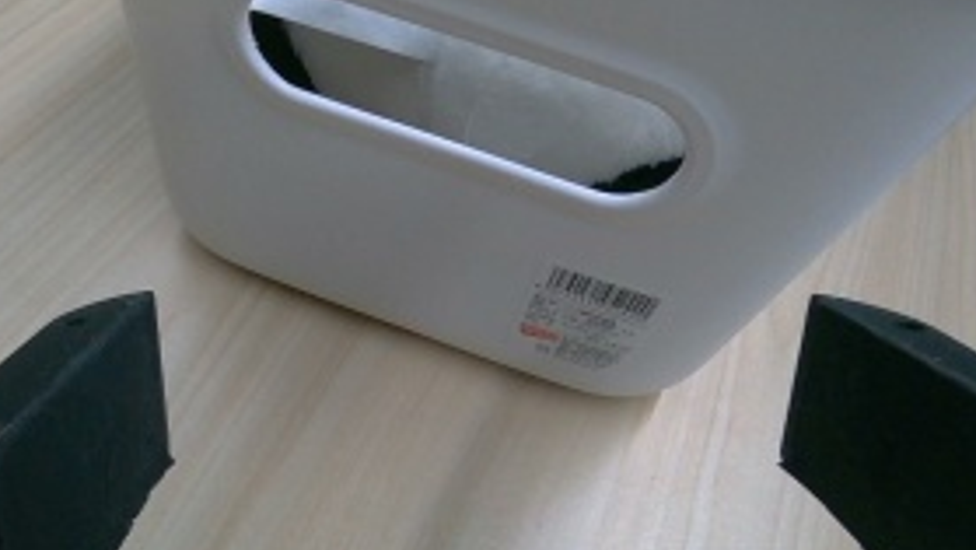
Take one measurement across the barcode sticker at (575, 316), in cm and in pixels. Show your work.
True span: about 2.8 cm
Opposite edges: (528, 301), (634, 336)
Span in pixels = sqrt((634 - 528)^2 + (336 - 301)^2) = 112 px
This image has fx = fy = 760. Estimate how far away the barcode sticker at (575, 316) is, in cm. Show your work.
Distance from the camera = focal length * true span / span in pixels = 760 * 2.8 / 112 = 19.0 cm
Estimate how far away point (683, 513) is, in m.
0.207
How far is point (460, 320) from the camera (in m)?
0.208
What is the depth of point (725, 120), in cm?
13.7
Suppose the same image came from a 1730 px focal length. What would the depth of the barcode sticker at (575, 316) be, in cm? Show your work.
Distance from the camera = focal length * true span / span in pixels = 1730 * 2.8 / 112 = 43.2 cm
